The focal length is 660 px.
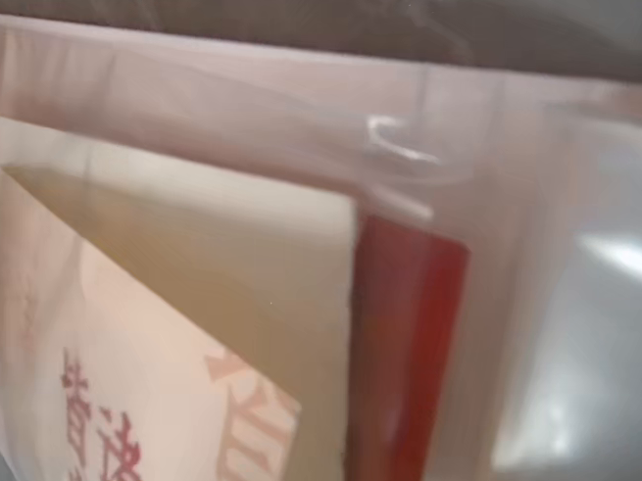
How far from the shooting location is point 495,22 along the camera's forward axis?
0.099 m

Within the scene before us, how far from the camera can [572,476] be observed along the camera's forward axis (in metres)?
0.088

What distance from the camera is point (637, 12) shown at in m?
0.089

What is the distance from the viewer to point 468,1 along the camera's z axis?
101 millimetres
